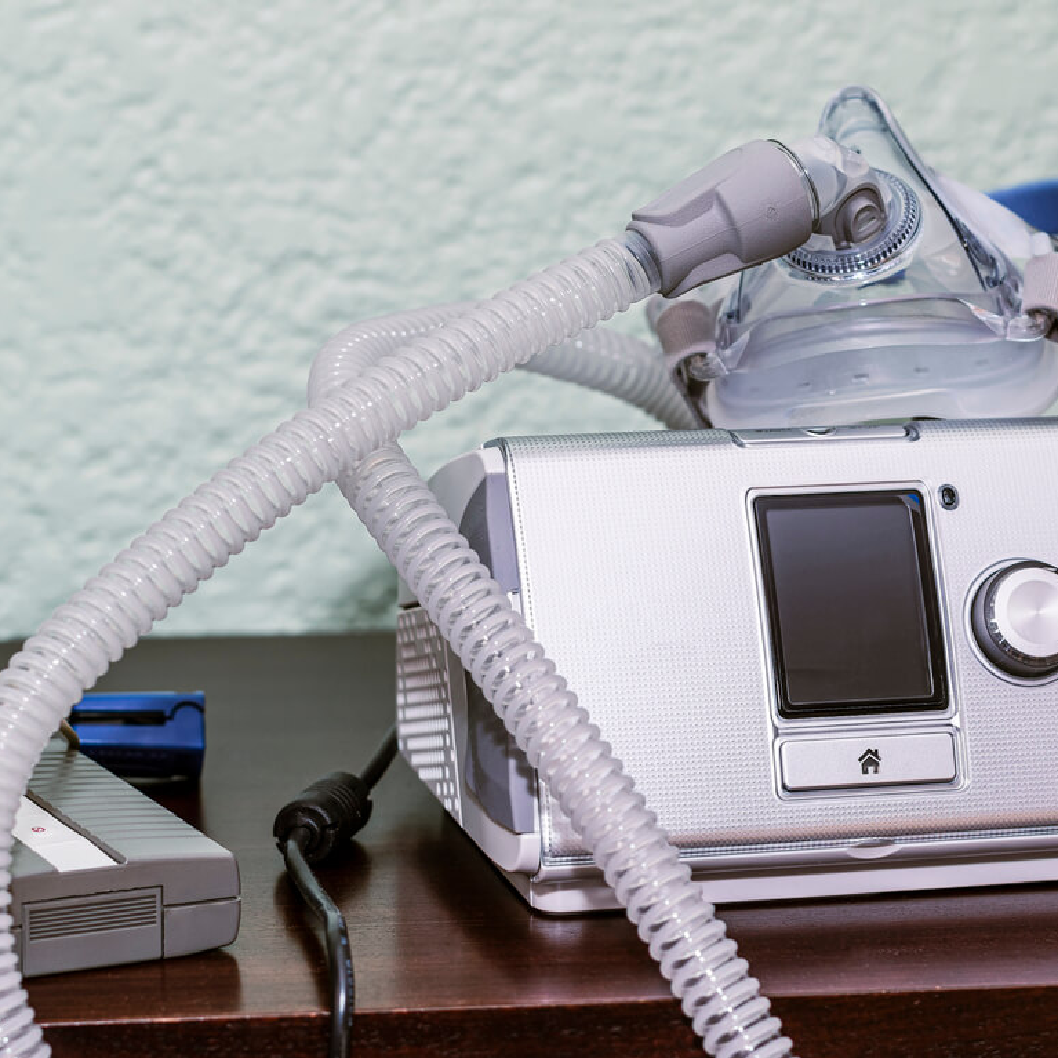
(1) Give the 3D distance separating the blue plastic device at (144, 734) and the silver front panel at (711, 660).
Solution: 19.7 centimetres
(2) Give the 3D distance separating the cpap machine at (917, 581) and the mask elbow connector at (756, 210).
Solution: 10.5 centimetres
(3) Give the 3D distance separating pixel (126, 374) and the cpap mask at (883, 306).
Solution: 35.8 centimetres
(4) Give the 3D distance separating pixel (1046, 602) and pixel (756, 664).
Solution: 7.5 centimetres
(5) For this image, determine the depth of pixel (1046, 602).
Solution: 52.8 centimetres
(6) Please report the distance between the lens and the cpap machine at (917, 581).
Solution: 53.0 centimetres
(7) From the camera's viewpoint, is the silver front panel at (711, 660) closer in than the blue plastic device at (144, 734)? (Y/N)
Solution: Y
